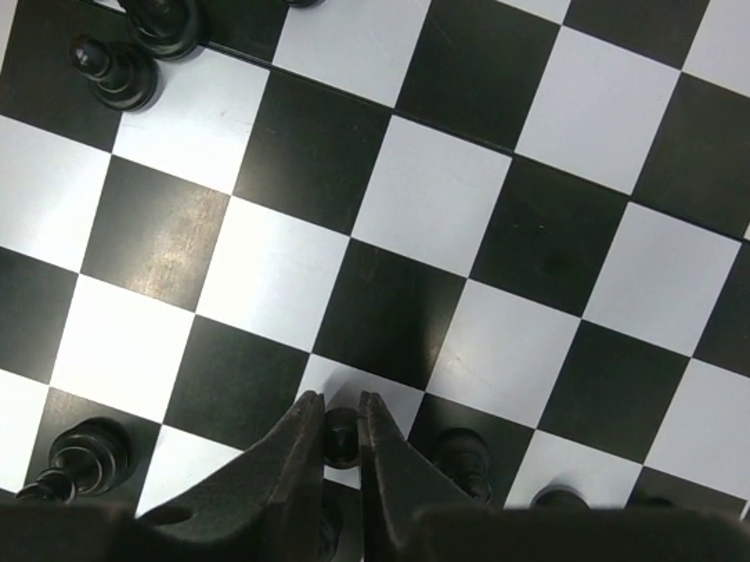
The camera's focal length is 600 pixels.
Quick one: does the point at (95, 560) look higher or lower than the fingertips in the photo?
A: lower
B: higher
A

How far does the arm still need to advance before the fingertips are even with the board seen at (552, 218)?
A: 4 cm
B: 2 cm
A

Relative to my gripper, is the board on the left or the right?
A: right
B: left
A

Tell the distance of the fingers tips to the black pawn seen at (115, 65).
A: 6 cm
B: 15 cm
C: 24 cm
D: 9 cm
D

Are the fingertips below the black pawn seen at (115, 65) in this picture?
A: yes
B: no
A

